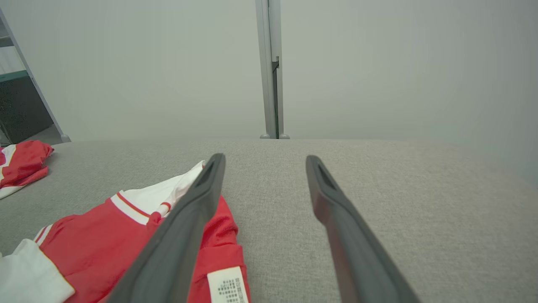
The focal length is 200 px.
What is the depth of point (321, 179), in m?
0.087
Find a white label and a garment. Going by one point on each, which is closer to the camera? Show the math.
White label: pixel (225, 279), depth ≈ 14.7 cm
Garment: pixel (92, 243), depth ≈ 19.9 cm
Compare the depths: 14.7 < 19.9
Closer to the camera: white label
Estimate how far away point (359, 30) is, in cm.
53.7
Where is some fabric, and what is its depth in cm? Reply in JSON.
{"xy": [447, 207], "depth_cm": 23.3}
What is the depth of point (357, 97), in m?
0.620
